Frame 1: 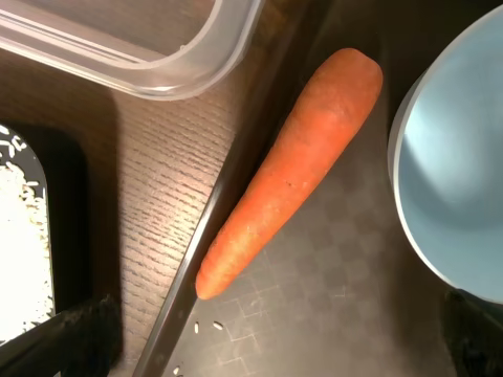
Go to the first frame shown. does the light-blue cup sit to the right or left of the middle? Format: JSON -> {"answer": "right"}
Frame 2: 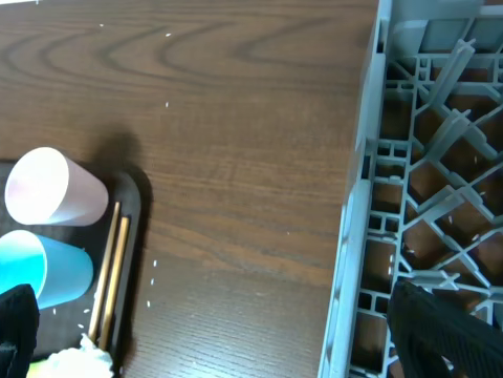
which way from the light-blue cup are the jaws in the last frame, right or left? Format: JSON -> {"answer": "right"}
